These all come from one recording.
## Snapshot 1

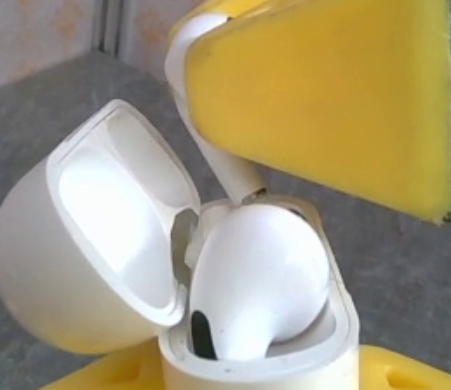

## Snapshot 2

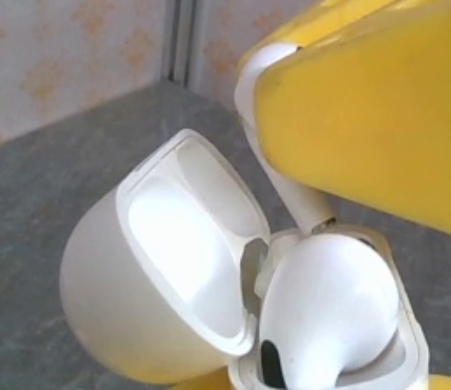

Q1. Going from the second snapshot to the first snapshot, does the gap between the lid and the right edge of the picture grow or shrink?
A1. grow

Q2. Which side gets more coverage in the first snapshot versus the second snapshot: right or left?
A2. right

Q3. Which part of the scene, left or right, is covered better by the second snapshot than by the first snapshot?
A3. left

